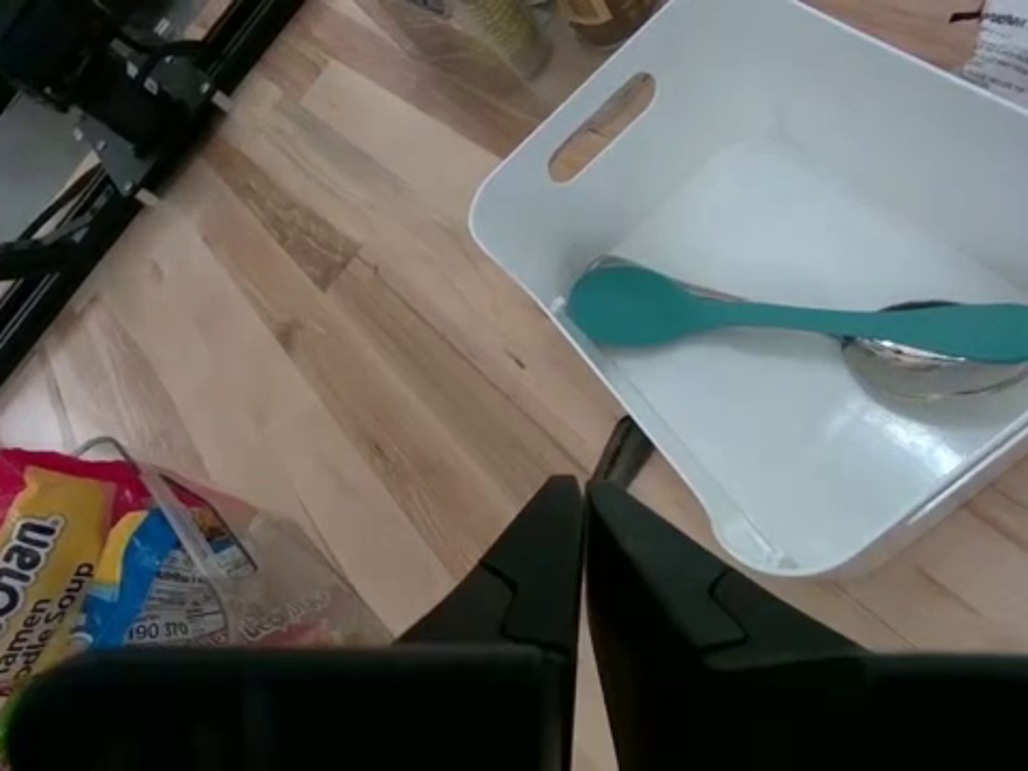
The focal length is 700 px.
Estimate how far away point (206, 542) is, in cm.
28.1
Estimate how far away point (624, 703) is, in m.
0.078
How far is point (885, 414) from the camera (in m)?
0.250
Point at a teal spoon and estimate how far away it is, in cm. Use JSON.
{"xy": [635, 311], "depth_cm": 30.3}
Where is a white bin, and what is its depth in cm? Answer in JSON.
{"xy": [825, 180], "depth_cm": 29.4}
